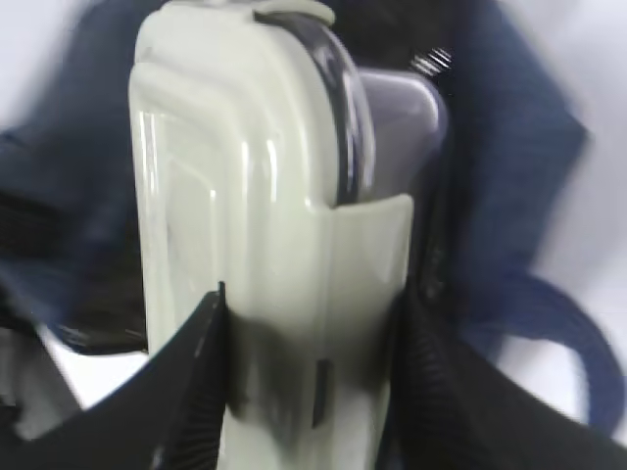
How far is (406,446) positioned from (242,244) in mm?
52

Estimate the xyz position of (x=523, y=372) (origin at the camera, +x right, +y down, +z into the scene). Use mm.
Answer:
(112, 84, 261)

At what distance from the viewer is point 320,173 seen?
3.23 inches

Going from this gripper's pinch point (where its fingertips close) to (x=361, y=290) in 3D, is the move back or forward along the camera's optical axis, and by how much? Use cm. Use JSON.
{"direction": "back", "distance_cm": 3.0}

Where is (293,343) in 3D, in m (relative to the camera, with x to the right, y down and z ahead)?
(-0.004, 0.024, 0.093)

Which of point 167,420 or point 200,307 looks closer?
point 167,420

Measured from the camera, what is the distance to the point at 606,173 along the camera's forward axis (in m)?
0.253

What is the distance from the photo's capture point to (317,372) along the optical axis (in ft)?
0.310

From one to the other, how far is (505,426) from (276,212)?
4.9cm

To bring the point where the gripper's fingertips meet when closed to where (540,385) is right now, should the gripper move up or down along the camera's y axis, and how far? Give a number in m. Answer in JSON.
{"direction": "down", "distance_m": 0.063}

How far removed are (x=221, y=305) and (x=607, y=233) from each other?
8.73 inches

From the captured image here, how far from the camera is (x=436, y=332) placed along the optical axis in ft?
0.303

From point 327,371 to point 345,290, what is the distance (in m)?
0.018

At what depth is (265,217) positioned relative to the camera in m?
0.089

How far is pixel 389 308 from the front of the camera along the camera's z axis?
0.101 meters

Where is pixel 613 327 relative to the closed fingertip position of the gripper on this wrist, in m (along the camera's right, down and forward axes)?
(0.148, 0.029, 0.118)

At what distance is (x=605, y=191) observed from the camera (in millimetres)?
251

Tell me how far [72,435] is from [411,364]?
0.189ft

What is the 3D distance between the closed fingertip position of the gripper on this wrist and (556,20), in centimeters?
26.3

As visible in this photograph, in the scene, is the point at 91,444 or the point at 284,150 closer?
the point at 91,444

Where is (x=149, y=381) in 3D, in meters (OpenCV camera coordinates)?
(-0.027, 0.026, 0.077)

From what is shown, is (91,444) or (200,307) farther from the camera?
(200,307)

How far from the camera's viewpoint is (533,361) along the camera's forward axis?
259mm

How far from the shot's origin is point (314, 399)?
97 mm

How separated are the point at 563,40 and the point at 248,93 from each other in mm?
259
